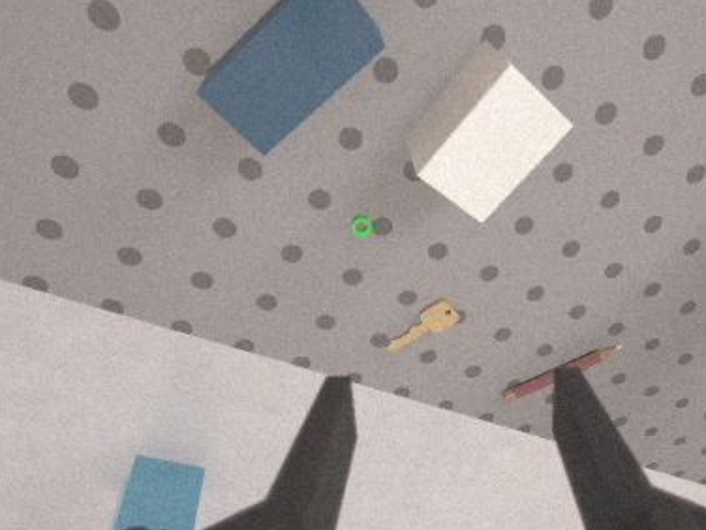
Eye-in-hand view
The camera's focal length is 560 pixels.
In the real scene, the nut at (361, 230) and the block at (485, 134) are separated by 4 inches, point to point.
The estimated depth of the pencil at (547, 374) from the camera is 15 inches.
In the real scene, pixel (310, 393) and pixel (19, 70) are separated by 42 inches, point to point.
